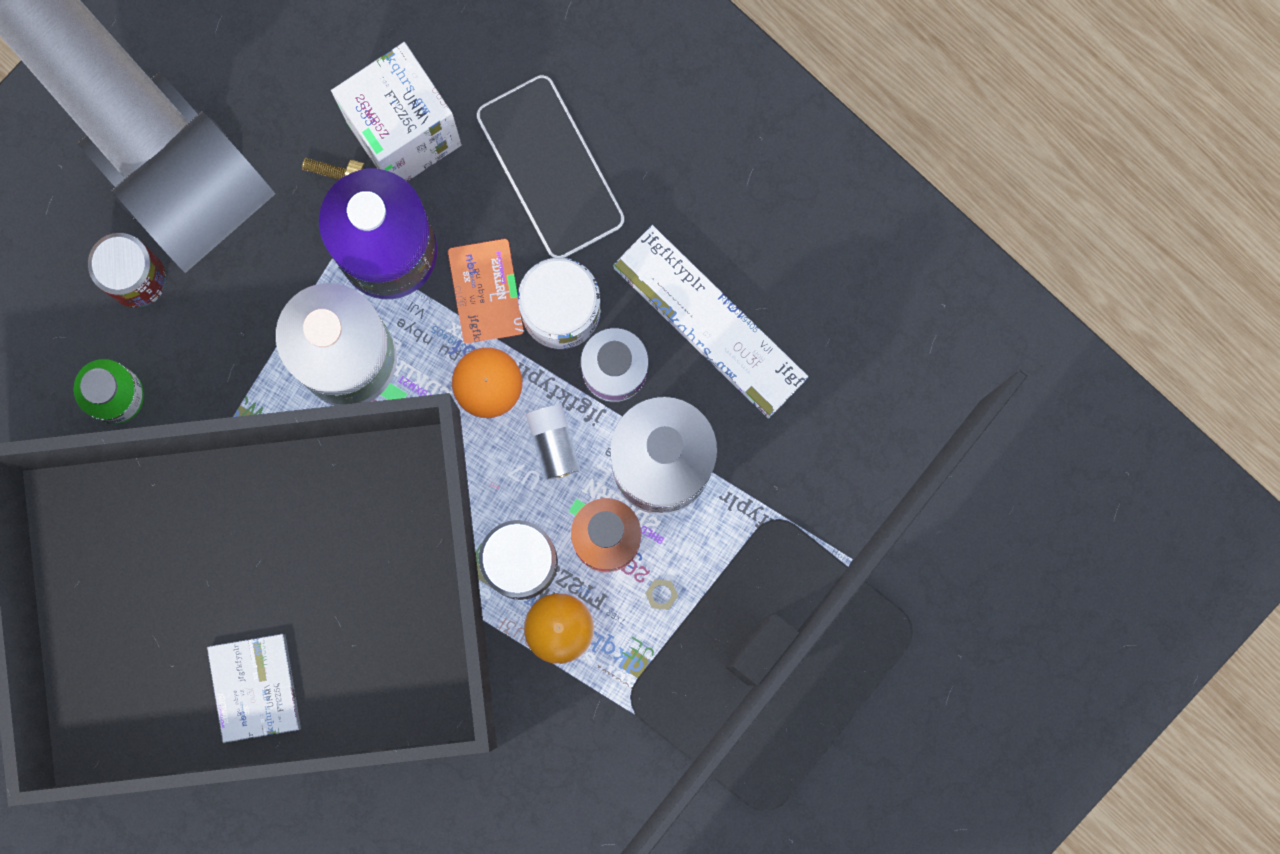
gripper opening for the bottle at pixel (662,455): 0.3 feet
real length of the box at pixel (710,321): 0.6 feet
